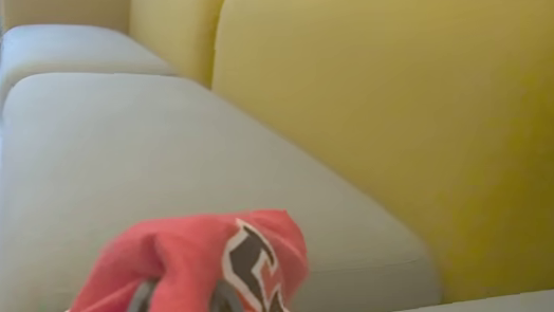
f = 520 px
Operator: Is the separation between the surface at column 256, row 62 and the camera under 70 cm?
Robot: No.
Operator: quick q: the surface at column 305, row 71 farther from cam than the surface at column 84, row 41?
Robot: No.
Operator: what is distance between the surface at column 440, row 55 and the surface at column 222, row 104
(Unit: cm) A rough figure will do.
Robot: 61 cm.
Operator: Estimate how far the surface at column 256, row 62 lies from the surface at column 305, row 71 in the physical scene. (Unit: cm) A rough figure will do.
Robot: 24 cm.
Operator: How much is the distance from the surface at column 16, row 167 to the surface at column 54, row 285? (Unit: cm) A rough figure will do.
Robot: 35 cm.
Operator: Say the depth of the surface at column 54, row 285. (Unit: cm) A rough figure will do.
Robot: 51 cm.
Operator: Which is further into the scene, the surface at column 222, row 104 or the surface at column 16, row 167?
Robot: The surface at column 222, row 104.
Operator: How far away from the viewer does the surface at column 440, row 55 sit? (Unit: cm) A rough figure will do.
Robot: 81 cm.
